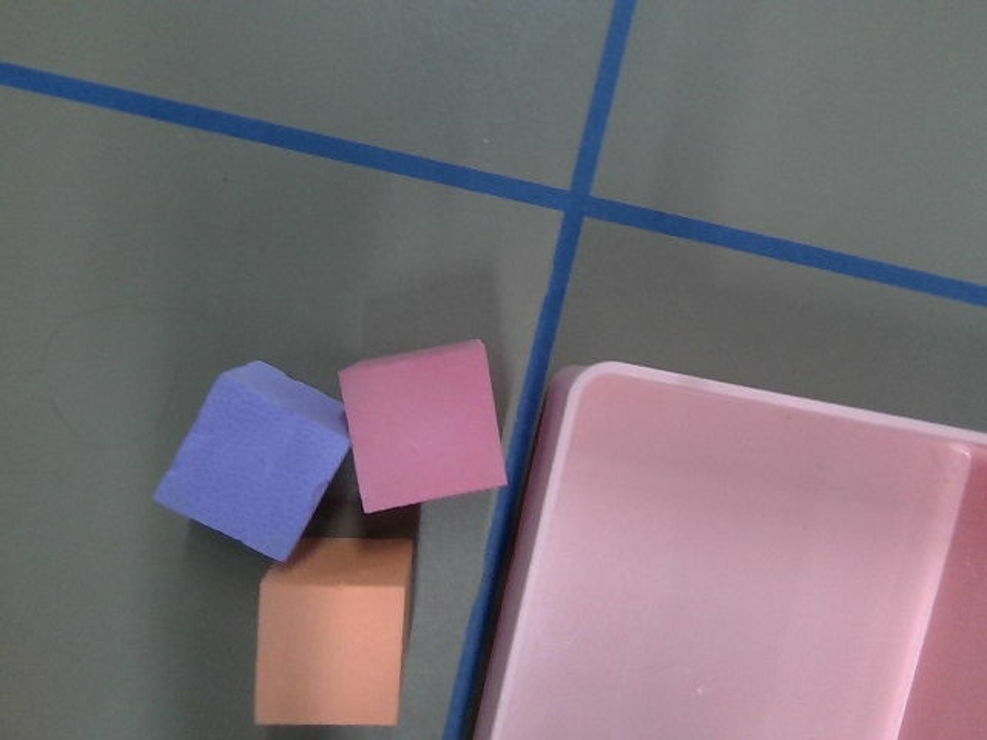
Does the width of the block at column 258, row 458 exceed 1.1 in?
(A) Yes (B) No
A

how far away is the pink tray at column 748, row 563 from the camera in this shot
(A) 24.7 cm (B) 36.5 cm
B

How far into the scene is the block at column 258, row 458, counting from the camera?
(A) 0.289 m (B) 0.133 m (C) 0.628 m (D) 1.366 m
A

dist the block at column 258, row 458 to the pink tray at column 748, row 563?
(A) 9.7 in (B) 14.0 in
A

